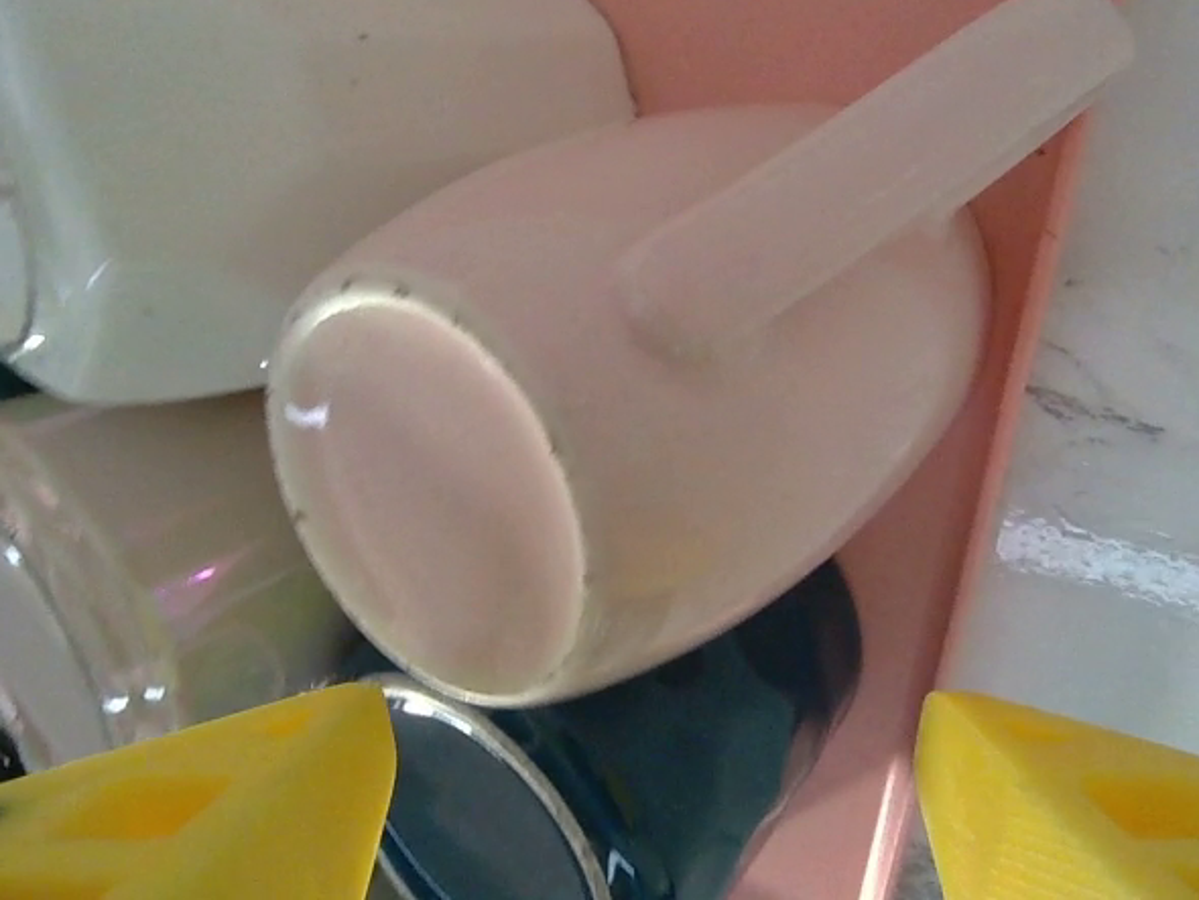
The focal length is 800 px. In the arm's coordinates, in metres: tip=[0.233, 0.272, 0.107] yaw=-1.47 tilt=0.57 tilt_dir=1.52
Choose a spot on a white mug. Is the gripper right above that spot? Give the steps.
White mug: at (616, 382)
Spot straight below the gripper: (890, 470)
Gap right in the picture ≈ -0.003 m
Gap up in the picture ≈ 0.042 m
Picture right, in the arm's axes = (cos(yaw), sin(yaw)) = (cos(-1.47), sin(-1.47)) = (0.101, -0.995)
Picture up, in the arm's axes = (-sin(yaw), cos(yaw)) = (0.995, 0.101)
Move = gap right · picture right + gap up · picture up = -0.003 · (0.101, -0.995) + 0.042 · (0.995, 0.101) = (0.041, 0.007) m
New position = tip + move = (0.233, 0.272) + (0.041, 0.007) = (0.274, 0.279) m
Length of the move = √(0.041² + 0.007²) = 0.042 m
Lined up (within 0.02 m)? 0.042 ≥ 0.02, so no
